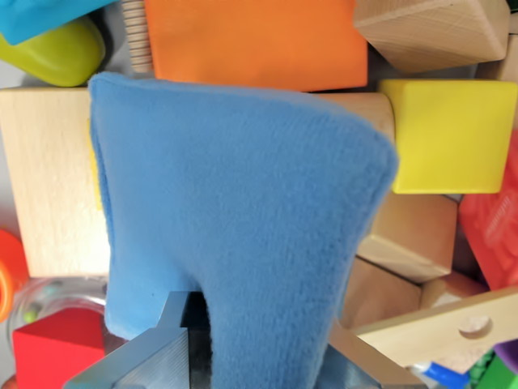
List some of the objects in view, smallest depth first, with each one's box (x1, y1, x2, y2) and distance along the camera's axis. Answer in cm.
1. wooden block: [355, 0, 510, 73], 15.6 cm
2. yellow block: [380, 79, 518, 194], 16.2 cm
3. green plastic toy: [0, 17, 105, 87], 16.6 cm
4. wooden block: [316, 93, 394, 143], 16.9 cm
5. orange block: [146, 0, 367, 92], 17.0 cm
6. ridged wooden stick: [121, 0, 153, 73], 17.1 cm
7. wooden block: [354, 287, 518, 366], 17.9 cm
8. wooden block: [0, 88, 110, 277], 18.3 cm
9. red block: [460, 130, 518, 290], 18.6 cm
10. wooden block: [357, 193, 457, 283], 19.7 cm
11. red block: [13, 309, 105, 389], 19.8 cm
12. wooden block: [420, 271, 488, 309], 20.0 cm
13. wooden block: [340, 259, 421, 328], 20.7 cm

